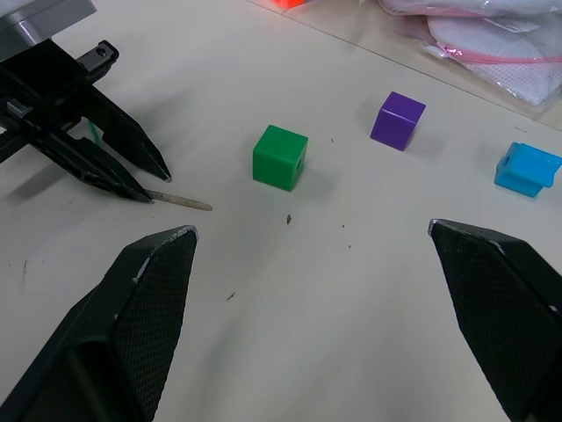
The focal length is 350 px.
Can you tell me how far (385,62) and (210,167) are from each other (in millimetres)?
219

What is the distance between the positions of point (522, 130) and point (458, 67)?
3.77 inches

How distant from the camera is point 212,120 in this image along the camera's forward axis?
27.6 centimetres

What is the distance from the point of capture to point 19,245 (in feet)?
0.650

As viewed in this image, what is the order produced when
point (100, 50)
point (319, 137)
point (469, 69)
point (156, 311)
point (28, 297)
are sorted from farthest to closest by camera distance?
point (469, 69) → point (319, 137) → point (100, 50) → point (28, 297) → point (156, 311)

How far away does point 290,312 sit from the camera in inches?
7.39

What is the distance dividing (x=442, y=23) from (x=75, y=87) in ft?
1.160

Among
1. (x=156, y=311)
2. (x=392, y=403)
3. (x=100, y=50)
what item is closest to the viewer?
(x=156, y=311)

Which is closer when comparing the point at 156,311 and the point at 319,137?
the point at 156,311

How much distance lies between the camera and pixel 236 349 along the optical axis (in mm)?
174

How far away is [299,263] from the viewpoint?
8.12 inches

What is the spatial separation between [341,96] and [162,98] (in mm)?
154

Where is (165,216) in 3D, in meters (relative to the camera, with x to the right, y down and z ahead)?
(-0.073, 0.006, 0.218)

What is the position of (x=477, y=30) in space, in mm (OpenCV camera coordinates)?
(199, -180, 345)

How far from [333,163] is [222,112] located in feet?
0.333

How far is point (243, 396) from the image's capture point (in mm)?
162

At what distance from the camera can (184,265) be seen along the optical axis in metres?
0.093

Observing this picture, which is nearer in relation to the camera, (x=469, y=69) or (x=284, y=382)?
(x=284, y=382)

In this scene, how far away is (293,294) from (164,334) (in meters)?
0.124

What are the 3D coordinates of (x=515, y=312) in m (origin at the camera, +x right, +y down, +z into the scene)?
(0.046, 0.020, 0.066)

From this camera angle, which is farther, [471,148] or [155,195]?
[471,148]

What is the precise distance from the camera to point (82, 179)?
0.213m

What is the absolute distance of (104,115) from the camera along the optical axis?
223mm
